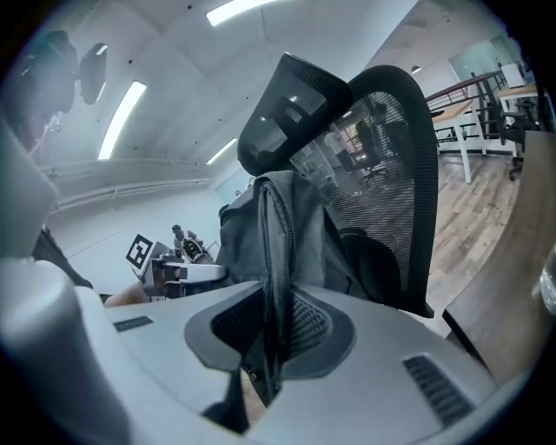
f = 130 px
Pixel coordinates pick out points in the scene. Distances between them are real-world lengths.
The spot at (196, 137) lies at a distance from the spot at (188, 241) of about 3.26 meters.
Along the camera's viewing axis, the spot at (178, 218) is 3.24 meters out.
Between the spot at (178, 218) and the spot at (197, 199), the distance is 1.24 meters.
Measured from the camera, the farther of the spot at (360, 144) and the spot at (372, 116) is the spot at (360, 144).
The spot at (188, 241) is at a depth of 2.48 meters.
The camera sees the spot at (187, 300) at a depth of 0.06 meters.
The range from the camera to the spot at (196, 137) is 3.39 meters.
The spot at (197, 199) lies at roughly 4.26 meters from the camera.
